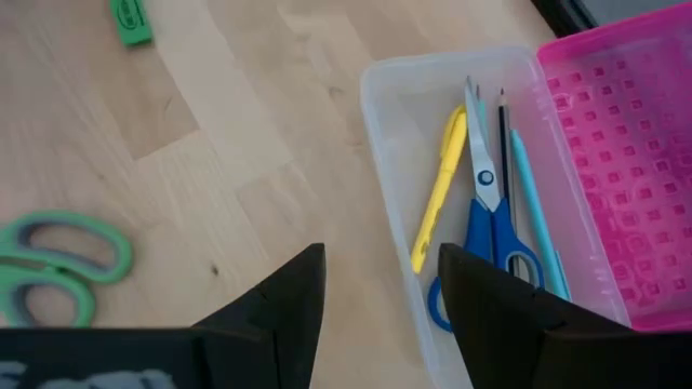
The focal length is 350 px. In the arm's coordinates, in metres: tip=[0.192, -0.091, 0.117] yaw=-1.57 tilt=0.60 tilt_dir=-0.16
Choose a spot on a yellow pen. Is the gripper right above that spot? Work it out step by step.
Yellow pen: pixel (439, 200)
Going straight down, the gripper lands at: (342, 267)
Error right in the picture: about 0.065 m
Error up in the picture: about 0.046 m
Picture right, in the arm's axes = (cos(yaw), sin(yaw)) = (cos(-1.57), sin(-1.57)) = (0.001, -1.000)
Picture up, in the arm's axes = (-sin(yaw), cos(yaw)) = (1.000, 0.001)
Move = error right * picture right + error up * picture up = 0.065 * (0.001, -1.000) + 0.046 * (1.000, 0.001) = (0.046, -0.065) m
New position = tip + move = (0.192, -0.091) + (0.046, -0.065) = (0.238, -0.156) m
Length of the move = sqrt(0.046^2 + (-0.065)^2) = 0.080 m
Lined up (within 0.02 m)? 0.080 >= 0.02, so no
